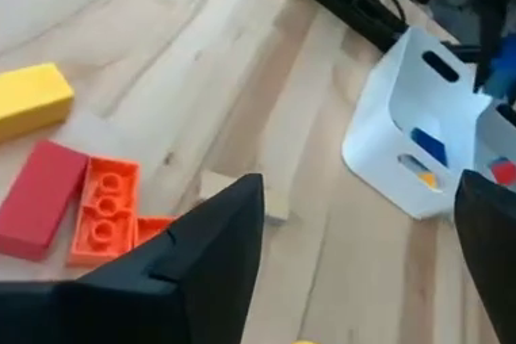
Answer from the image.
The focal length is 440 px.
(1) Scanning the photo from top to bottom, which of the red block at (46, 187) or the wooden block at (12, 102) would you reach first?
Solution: the wooden block
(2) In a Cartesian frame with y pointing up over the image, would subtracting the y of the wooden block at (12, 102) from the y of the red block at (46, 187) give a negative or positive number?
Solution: negative
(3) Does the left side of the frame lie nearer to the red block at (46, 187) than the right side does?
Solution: yes
